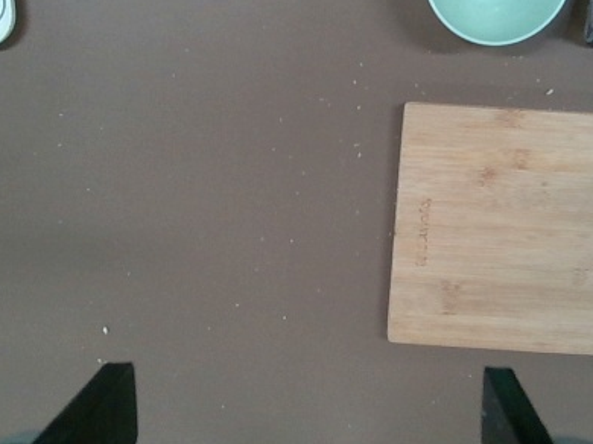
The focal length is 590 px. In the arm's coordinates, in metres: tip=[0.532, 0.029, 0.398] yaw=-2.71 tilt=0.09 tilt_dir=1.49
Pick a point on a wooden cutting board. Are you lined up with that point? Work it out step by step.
Wooden cutting board: at (523, 210)
Spot straight below the gripper: (356, 148)
Offset right in the picture ~ 0.156 m
Offset up in the picture ~ -0.058 m
Picture right, in the arm's axes = (cos(yaw), sin(yaw)) = (cos(-2.71), sin(-2.71)) = (-0.908, -0.418)
Picture up, in the arm's axes = (-sin(yaw), cos(yaw)) = (0.418, -0.908)
Move = offset right * picture right + offset up * picture up = 0.156 * (-0.908, -0.418) + (-0.058) * (0.418, -0.908) = (-0.166, -0.013) m
Goal = tip + move = (0.532, 0.029) + (-0.166, -0.013) = (0.366, 0.016) m
Length of the move = sqrt((-0.166)**2 + (-0.013)**2) = 0.167 m
Lined up (within 0.02 m)? 0.167 >= 0.02, so no
